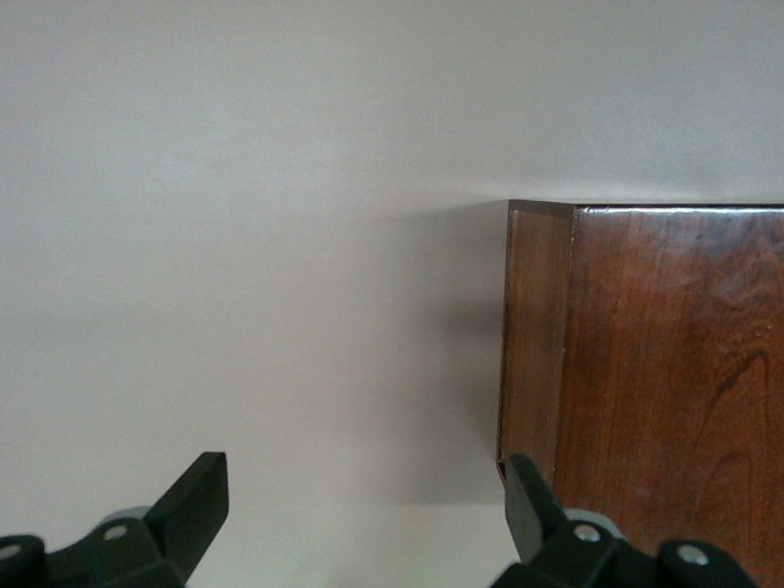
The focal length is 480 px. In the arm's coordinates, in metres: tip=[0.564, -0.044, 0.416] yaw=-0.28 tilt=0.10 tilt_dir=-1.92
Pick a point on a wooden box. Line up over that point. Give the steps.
Wooden box: pixel (643, 366)
Going straight down, the gripper lands at: (389, 286)
Error right in the image ≈ 0.207 m
Error up in the image ≈ -0.036 m
Image right, in the arm's axes = (cos(yaw), sin(yaw)) = (cos(-0.28), sin(-0.28)) = (0.961, -0.276)
Image up, in the arm's axes = (-sin(yaw), cos(yaw)) = (0.276, 0.961)
Move = error right × image right + error up × image up = 0.207 × (0.961, -0.276) + (-0.036) × (0.276, 0.961) = (0.189, -0.092) m
New position = tip + move = (0.564, -0.044) + (0.189, -0.092) = (0.753, -0.136) m
Distance to move = √(0.189² + (-0.092)²) = 0.210 m
Lined up before moving (within 0.02 m)? 0.210 ≥ 0.02, so no
